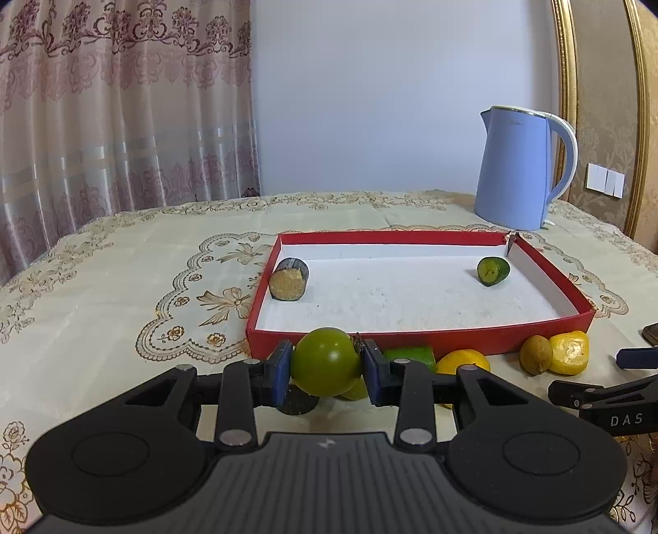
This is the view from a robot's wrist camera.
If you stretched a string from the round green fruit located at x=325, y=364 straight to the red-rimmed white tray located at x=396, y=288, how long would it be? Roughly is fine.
My estimate is 20 centimetres.
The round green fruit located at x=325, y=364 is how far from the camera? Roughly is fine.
Looks like 12 centimetres.
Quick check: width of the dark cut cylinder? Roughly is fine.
Just about 3 centimetres.
